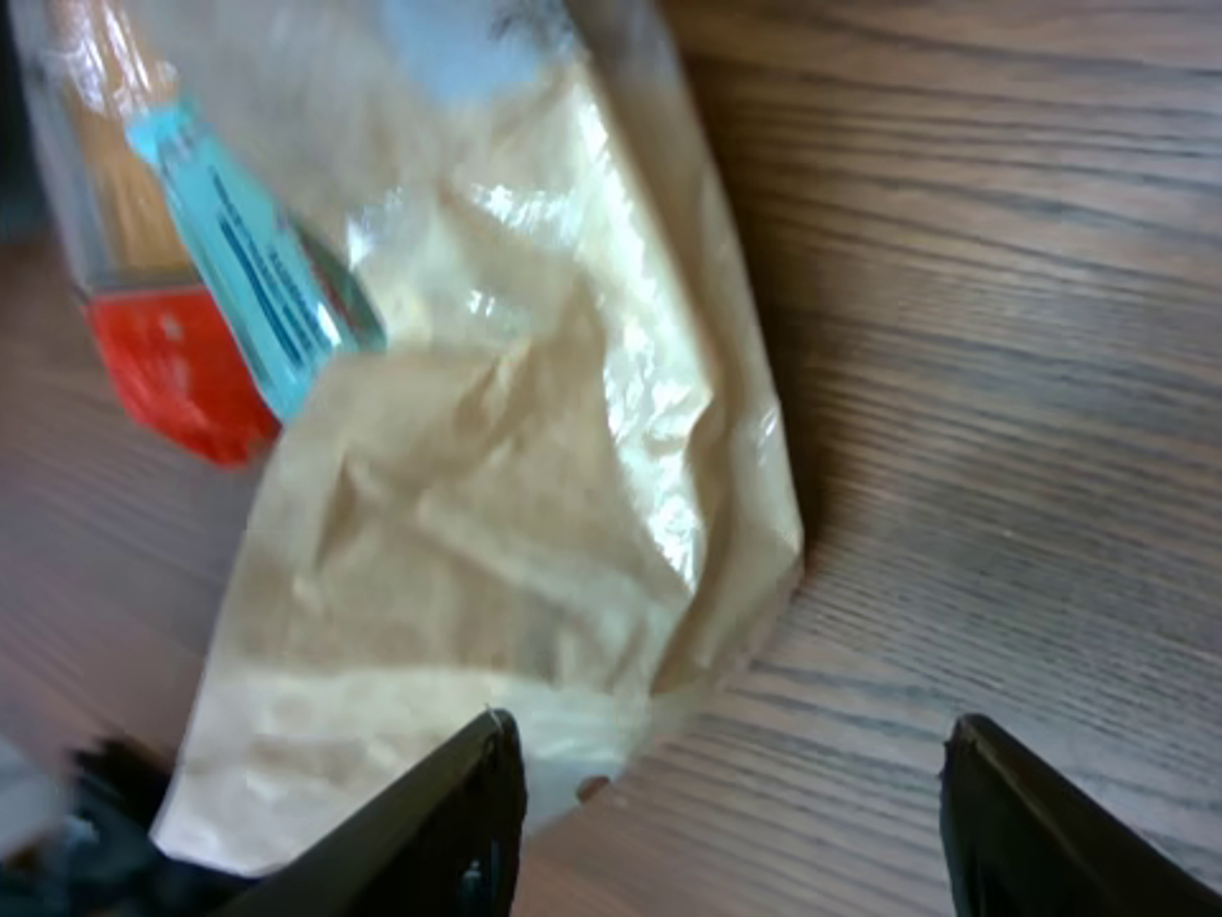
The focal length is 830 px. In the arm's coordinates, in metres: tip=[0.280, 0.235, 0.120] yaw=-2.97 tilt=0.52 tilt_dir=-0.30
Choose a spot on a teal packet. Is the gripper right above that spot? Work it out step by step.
Teal packet: pixel (296, 314)
Spot straight below the gripper: (967, 505)
Offset right in the picture ≈ -0.194 m
Offset up in the picture ≈ 0.045 m
Picture right, in the arm's axes = (cos(yaw), sin(yaw)) = (cos(-2.97), sin(-2.97)) = (-0.985, -0.171)
Picture up, in the arm's axes = (-sin(yaw), cos(yaw)) = (0.171, -0.985)
Move = offset right · picture right + offset up · picture up = -0.194 · (-0.985, -0.171) + 0.045 · (0.171, -0.985) = (0.199, -0.011) m
Goal = tip + move = (0.280, 0.235) + (0.199, -0.011) = (0.479, 0.224) m
Length of the move = √(0.199² + (-0.011)²) = 0.199 m
Lined up (within 0.02 m)? 0.199 ≥ 0.02, so no
